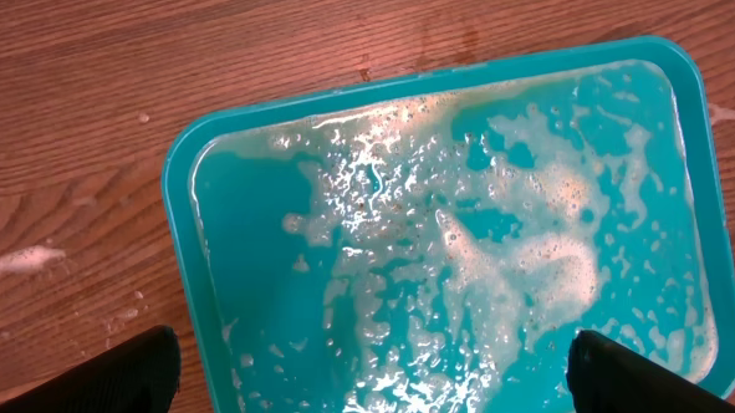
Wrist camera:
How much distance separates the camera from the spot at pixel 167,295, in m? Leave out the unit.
0.285
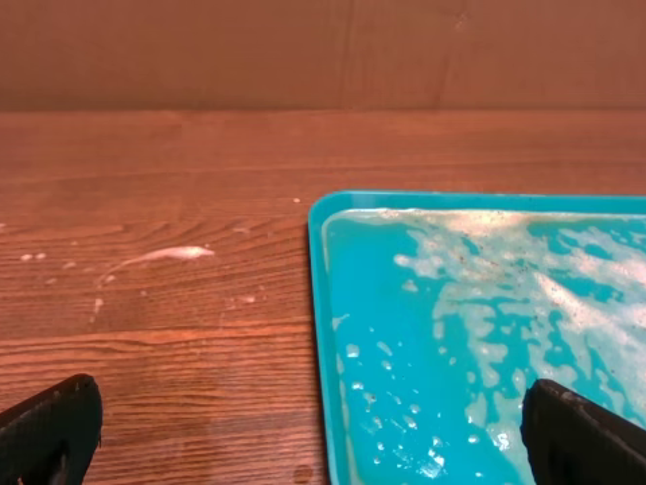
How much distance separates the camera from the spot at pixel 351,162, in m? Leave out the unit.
0.498
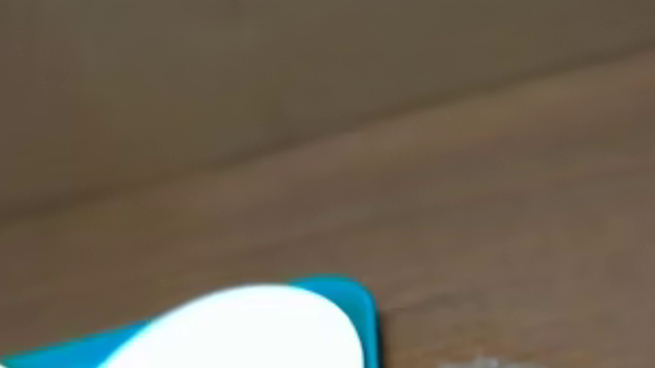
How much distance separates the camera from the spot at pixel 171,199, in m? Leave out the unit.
0.669
